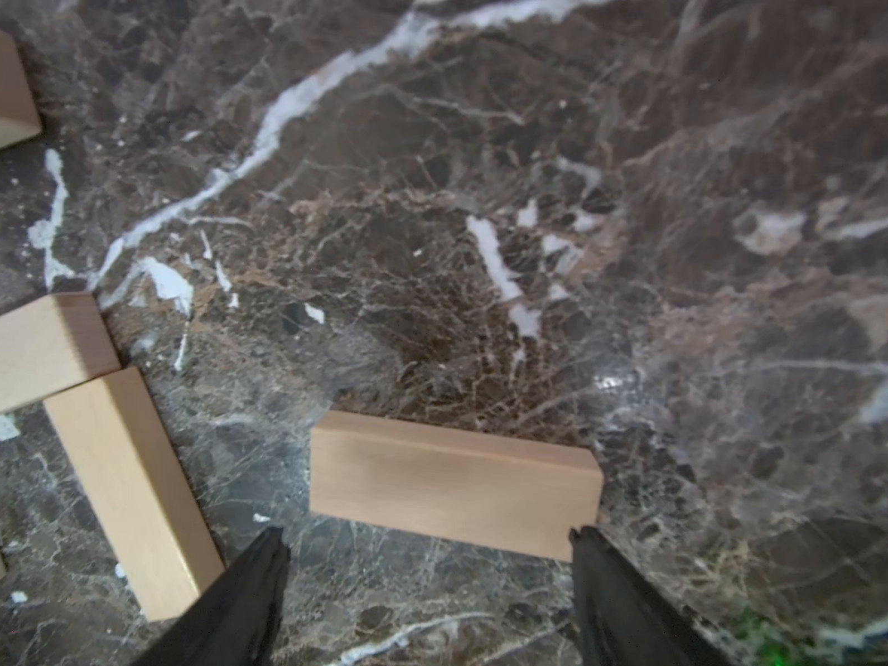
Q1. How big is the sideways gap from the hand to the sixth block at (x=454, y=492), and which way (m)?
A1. Right 0.008 meters

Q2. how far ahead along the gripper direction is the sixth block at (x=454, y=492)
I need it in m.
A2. 0.021 meters

